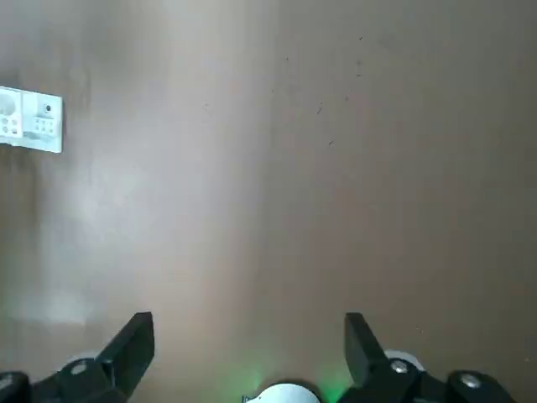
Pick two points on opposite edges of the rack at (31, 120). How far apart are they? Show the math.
Real span ≈ 10.1 cm
Edge pixels: (26, 147), (35, 92)
Apparent span = √((35 - 26)² + (147 - 92)²) = 56 px
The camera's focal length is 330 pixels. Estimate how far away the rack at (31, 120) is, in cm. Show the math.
Depth = focal length × real span / apparent span = 330 × 10.1 / 56 = 59.5 cm
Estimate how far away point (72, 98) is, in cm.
56.4
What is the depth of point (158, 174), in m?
0.59
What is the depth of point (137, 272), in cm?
63.4
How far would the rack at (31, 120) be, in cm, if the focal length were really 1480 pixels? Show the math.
Depth = focal length × real span / apparent span = 1480 × 10.1 / 56 = 266.9 cm
